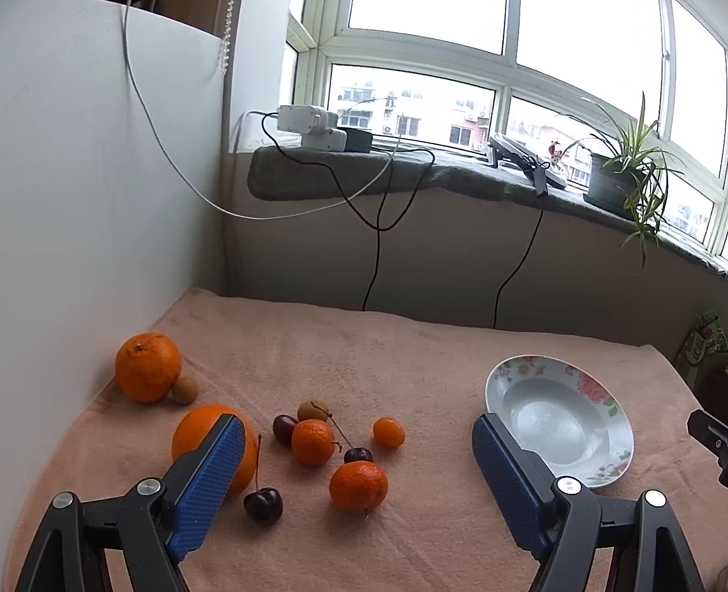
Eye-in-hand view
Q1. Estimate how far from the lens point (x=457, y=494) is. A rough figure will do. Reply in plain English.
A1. 0.22 m from the camera.

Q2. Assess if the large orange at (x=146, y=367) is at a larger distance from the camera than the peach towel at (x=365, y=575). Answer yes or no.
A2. yes

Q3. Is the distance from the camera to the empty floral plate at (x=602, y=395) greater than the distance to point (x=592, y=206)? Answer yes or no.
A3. no

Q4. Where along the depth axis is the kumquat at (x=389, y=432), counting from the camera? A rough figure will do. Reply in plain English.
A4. The camera is 0.26 m from the kumquat at (x=389, y=432).

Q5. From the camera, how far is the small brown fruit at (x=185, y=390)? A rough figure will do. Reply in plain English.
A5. About 0.27 m.

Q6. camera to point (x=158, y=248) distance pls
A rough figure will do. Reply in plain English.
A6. The camera is 0.36 m from point (x=158, y=248).

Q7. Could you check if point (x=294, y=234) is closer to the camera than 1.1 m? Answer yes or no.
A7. yes

